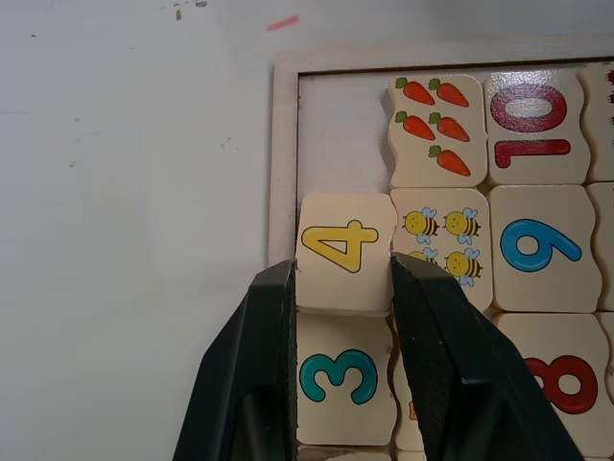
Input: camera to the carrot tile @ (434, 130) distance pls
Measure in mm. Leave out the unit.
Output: 121
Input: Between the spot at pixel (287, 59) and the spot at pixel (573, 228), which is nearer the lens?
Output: spot at pixel (573, 228)
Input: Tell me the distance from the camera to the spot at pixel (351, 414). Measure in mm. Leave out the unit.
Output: 107
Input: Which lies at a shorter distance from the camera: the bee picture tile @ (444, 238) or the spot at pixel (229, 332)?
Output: spot at pixel (229, 332)
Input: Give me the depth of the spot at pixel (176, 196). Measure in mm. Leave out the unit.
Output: 134
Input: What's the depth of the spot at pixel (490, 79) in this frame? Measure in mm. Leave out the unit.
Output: 124
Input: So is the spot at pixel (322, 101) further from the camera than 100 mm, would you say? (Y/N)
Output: Y
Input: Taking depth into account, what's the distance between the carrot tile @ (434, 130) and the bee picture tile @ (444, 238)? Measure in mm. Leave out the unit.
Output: 35
